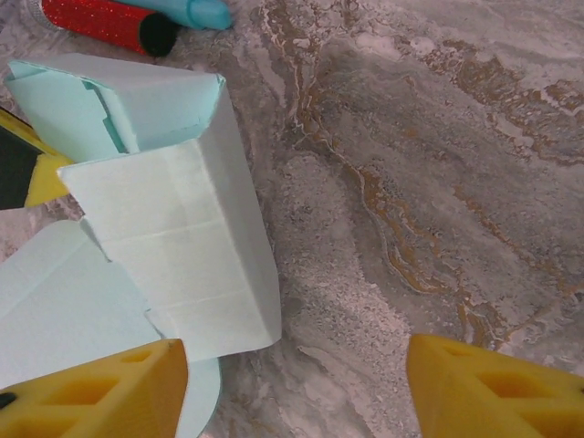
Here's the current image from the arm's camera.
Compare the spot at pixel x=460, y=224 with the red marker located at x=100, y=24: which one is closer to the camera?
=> The spot at pixel x=460, y=224 is nearer.
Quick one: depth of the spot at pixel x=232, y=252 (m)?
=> The camera is 0.118m from the spot at pixel x=232, y=252.
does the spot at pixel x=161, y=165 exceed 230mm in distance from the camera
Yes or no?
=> No.
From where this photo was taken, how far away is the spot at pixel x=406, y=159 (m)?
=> Depth: 0.217m.
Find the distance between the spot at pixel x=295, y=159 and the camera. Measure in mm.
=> 250mm.
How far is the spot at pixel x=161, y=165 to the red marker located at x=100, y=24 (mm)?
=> That's roughly 351mm.
